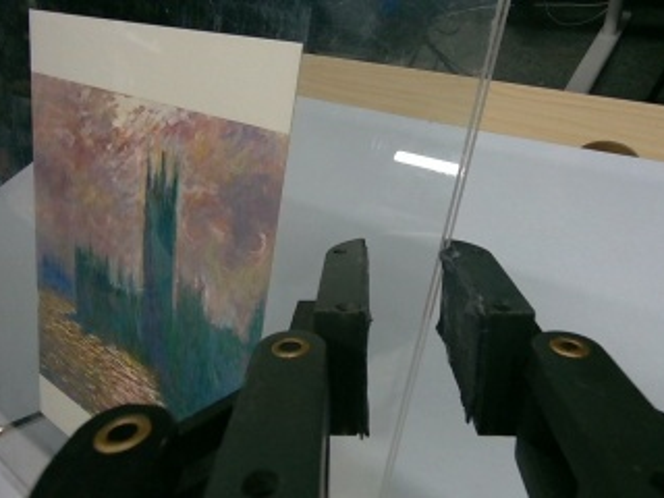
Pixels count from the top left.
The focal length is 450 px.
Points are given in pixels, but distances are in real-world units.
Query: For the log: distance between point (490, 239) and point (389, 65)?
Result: I get 24.4cm.
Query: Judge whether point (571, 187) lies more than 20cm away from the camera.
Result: Yes.
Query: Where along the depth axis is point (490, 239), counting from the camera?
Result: It's roughly 31.3cm from the lens.
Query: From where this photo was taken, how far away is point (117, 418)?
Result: I'd estimate 6.2cm.
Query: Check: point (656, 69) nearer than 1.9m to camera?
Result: Yes.
